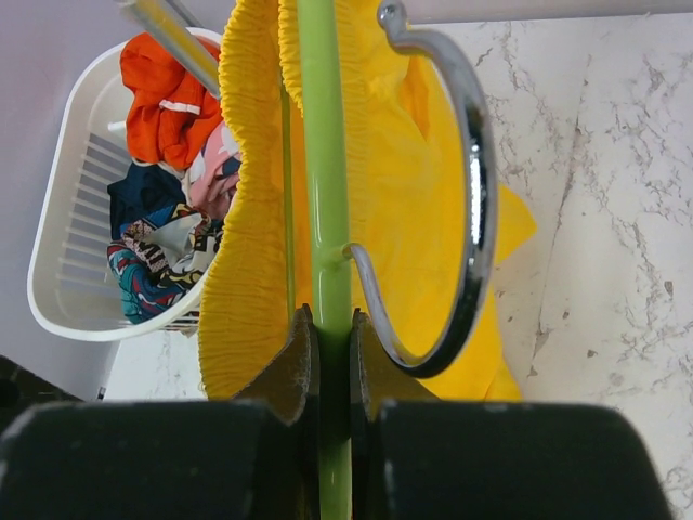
Operator: How far apart, point to point, are the gathered waistband at (244, 272) and pixel (489, 475)? No need to be exact.
Robot: Around 16 cm, point to point.
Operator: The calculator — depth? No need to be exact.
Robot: There isn't a calculator in this view.
